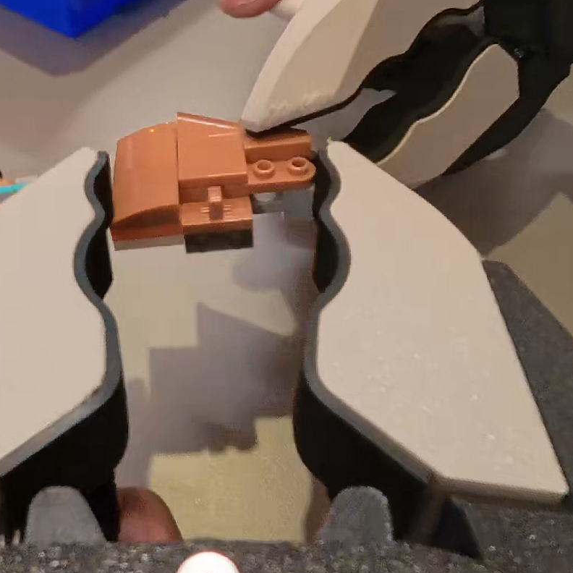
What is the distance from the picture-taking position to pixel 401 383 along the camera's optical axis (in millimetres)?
78

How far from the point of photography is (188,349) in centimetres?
19.9

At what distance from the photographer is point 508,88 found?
18.1 centimetres

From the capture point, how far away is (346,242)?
97mm

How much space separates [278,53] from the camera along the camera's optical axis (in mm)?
131

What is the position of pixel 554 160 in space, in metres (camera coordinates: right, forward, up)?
(0.115, 0.264, 0.057)

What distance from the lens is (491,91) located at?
175mm

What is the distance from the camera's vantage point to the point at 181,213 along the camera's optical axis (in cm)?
12.7

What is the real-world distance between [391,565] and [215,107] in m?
0.241

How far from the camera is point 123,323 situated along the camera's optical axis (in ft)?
0.661

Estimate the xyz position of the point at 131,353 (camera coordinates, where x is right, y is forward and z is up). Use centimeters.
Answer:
(-5.3, 19.6, -2.1)

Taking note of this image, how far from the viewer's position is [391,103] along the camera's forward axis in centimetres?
16.5

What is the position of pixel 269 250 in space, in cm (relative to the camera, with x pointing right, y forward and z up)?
(-0.8, 22.5, 1.6)
